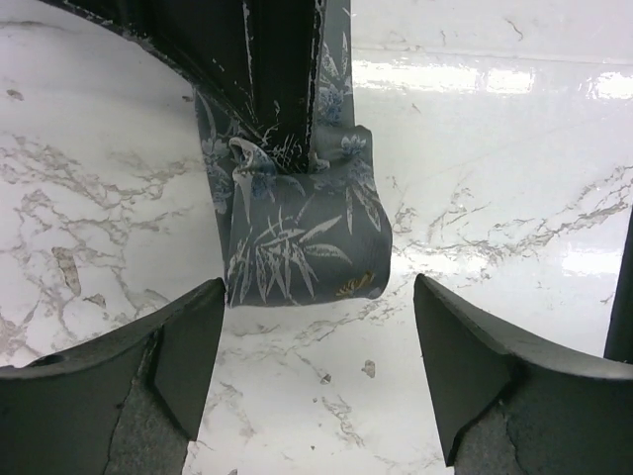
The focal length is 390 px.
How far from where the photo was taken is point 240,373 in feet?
0.701

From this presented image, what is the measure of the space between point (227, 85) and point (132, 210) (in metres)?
0.089

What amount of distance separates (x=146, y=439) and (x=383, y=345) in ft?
0.498

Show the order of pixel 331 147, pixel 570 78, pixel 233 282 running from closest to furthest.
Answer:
pixel 233 282
pixel 331 147
pixel 570 78

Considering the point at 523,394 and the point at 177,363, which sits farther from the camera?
the point at 177,363

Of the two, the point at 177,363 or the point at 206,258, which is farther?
the point at 206,258

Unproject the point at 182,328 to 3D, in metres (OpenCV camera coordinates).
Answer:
(-0.038, 0.024, 0.104)

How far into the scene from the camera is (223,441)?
221 mm

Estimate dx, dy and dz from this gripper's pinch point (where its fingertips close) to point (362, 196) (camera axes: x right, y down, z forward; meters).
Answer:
(0.017, -0.035, 0.003)

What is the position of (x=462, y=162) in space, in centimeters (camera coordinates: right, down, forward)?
(7.2, -3.9, 19.9)

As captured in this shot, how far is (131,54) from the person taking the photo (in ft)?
0.589

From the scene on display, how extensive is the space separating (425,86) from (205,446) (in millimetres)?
230

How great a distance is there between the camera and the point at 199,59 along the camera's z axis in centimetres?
13.7

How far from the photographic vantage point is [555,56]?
192 millimetres

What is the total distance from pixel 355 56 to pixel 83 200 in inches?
5.94

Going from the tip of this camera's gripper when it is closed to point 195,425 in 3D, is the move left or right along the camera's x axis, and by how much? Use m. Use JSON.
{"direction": "left", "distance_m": 0.036}

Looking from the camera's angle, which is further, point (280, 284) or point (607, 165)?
point (607, 165)

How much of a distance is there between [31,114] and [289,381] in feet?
0.611

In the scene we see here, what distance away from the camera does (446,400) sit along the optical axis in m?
0.112

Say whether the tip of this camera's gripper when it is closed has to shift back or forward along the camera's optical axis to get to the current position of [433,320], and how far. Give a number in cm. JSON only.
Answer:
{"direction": "back", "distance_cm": 2.4}

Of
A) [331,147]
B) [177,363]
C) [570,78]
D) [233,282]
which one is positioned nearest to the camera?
[177,363]

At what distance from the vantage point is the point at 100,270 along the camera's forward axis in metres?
0.198

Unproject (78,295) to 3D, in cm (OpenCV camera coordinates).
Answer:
(-12.6, 2.9, 20.0)

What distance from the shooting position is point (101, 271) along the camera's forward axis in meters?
0.198

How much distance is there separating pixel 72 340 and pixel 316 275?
14.8 centimetres

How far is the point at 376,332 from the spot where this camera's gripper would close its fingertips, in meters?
0.079

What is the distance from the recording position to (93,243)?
195 millimetres
